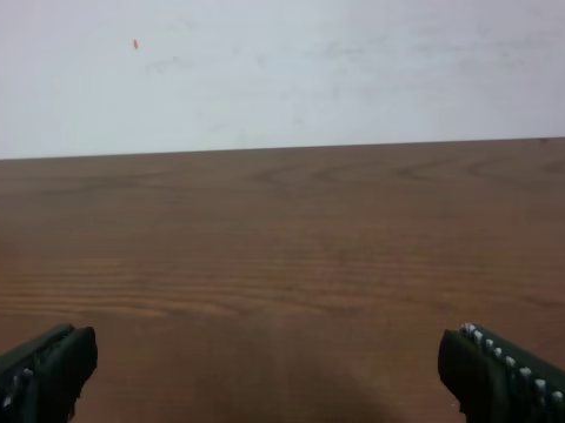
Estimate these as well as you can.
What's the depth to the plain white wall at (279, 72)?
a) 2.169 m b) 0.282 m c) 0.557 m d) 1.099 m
c) 0.557 m

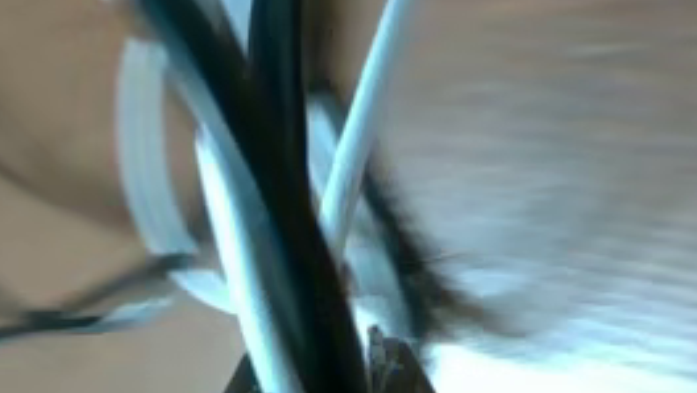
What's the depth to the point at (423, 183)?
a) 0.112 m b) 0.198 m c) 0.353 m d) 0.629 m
b) 0.198 m

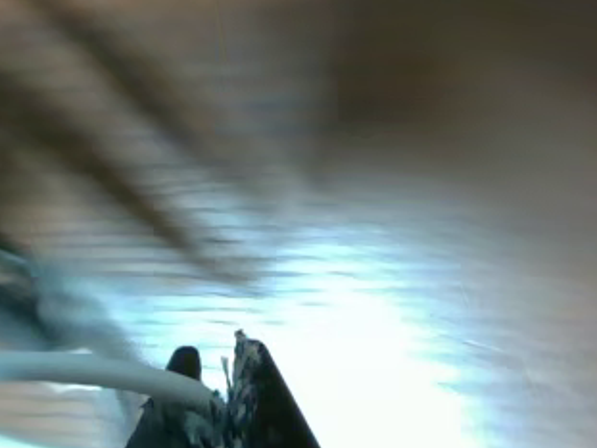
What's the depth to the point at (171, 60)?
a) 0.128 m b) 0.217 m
a) 0.128 m

